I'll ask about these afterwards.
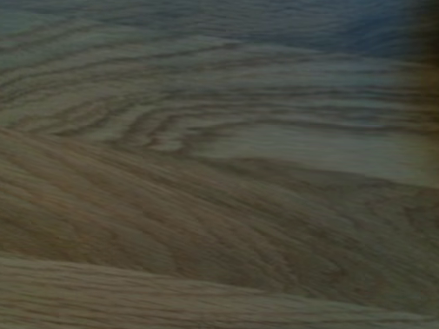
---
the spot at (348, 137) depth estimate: 231 millimetres.
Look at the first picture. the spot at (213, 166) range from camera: 231 millimetres.
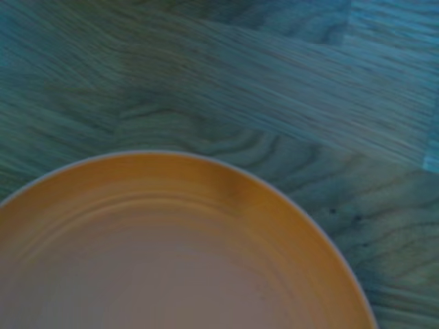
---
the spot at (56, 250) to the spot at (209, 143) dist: 90 millimetres.
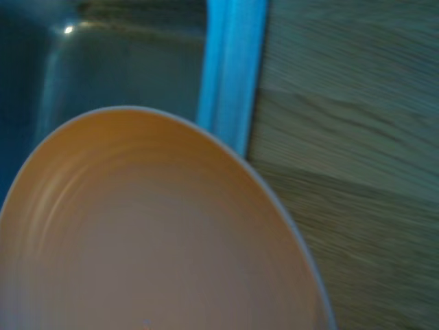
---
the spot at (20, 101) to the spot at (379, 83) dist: 309 millimetres.
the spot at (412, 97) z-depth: 264 millimetres.
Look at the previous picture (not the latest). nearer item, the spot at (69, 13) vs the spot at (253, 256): The spot at (253, 256).
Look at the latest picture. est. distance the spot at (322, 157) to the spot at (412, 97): 67 millimetres.
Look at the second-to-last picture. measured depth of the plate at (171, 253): 197 millimetres.
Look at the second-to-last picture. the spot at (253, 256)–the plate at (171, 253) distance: 39 millimetres.
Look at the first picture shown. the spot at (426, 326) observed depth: 225 millimetres.
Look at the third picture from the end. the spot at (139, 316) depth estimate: 226 millimetres.
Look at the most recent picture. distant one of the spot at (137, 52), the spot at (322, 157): The spot at (137, 52).
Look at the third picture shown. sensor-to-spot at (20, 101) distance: 381 millimetres.
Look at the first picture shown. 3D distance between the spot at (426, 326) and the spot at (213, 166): 113 millimetres.
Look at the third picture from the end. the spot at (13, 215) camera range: 231 millimetres.
